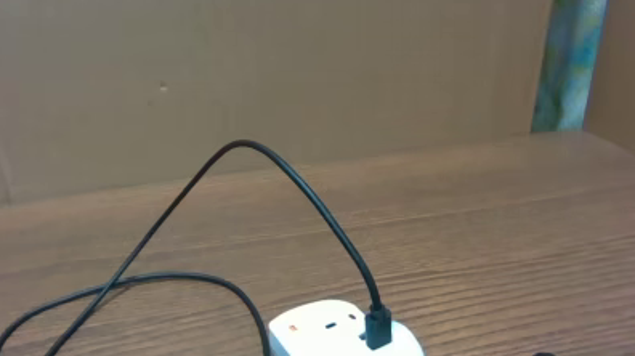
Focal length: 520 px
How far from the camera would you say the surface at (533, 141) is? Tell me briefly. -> The surface at (533, 141) is at a depth of 69.8 centimeters.
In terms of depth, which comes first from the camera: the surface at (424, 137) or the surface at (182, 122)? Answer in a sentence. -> Comparing how far the surface at (424, 137) and the surface at (182, 122) are from the camera, the nearer is the surface at (182, 122).
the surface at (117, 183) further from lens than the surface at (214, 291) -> Yes
